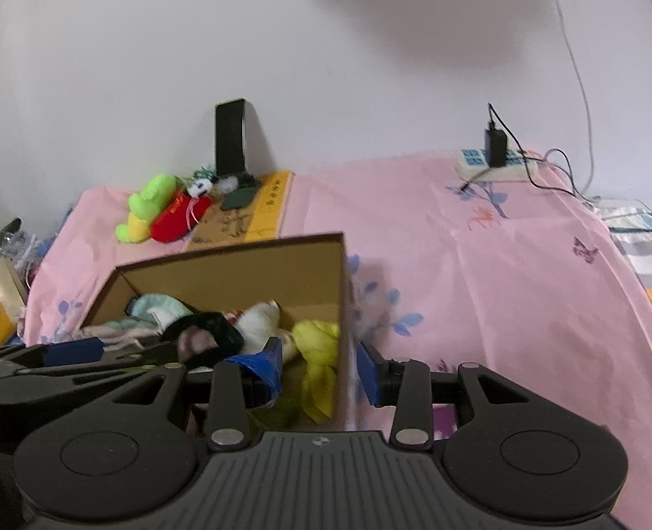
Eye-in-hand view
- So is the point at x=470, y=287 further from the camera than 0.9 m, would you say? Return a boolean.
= False
